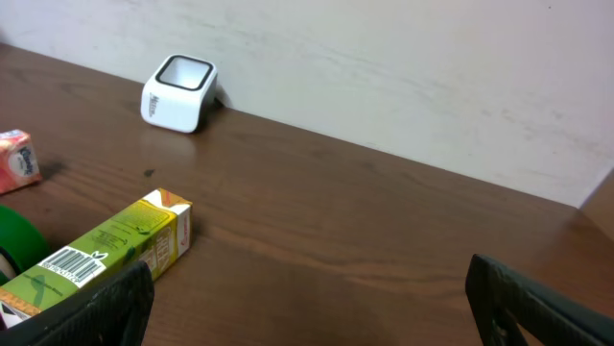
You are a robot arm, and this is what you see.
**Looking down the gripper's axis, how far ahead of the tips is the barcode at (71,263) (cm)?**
8 centimeters

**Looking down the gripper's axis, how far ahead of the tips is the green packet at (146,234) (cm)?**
12 centimeters

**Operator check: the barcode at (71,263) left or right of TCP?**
Left

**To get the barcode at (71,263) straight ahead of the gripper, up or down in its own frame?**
Down

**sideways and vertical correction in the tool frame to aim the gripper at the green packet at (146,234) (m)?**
Left: 0.12 meters, then down: 0.07 meters

